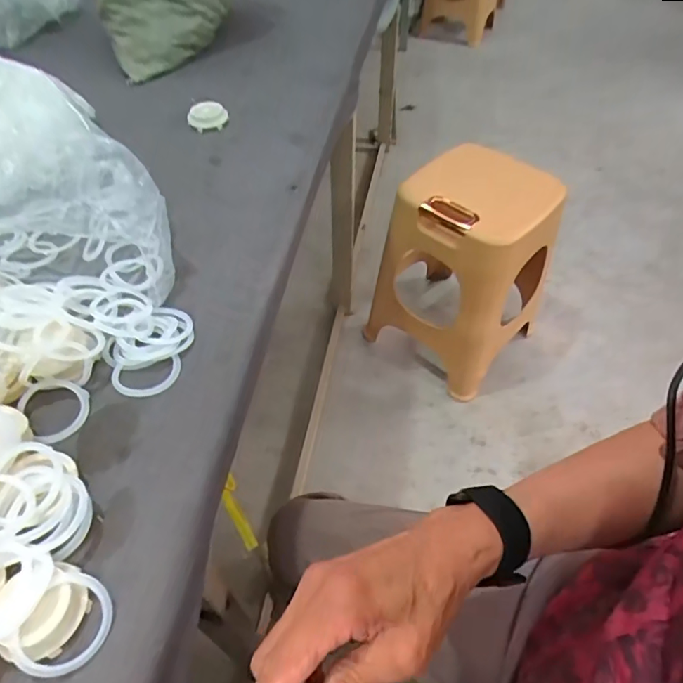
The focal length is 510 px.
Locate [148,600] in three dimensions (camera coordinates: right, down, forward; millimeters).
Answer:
(-128, 172, 338)

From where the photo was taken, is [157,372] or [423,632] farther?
[157,372]

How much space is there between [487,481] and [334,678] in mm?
985

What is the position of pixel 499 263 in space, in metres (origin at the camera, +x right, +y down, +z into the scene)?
(0.338, -0.167, 1.083)

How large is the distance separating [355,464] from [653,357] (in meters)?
0.917

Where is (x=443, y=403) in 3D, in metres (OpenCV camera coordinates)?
(0.262, 0.159, 1.302)

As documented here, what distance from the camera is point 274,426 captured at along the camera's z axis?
4.016 ft

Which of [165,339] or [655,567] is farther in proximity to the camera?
[165,339]

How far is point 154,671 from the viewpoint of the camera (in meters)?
0.319

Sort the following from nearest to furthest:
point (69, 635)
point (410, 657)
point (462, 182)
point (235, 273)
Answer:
point (410, 657) → point (69, 635) → point (235, 273) → point (462, 182)

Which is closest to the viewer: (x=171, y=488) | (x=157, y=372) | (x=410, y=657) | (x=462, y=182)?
(x=410, y=657)

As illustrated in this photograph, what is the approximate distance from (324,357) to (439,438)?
38.4 centimetres

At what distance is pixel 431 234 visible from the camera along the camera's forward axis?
41.56 inches

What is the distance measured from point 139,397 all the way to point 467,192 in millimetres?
770

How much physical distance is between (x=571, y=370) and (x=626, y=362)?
181 mm

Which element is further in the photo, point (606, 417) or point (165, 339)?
point (606, 417)

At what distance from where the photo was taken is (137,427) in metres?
0.430

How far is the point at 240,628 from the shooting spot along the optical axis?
23.26 inches

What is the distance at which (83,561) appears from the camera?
35.9 centimetres

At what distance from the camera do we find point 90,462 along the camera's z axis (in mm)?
408

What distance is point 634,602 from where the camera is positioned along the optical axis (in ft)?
0.915

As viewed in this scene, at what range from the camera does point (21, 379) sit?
0.432m

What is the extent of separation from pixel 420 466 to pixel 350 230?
0.621 m
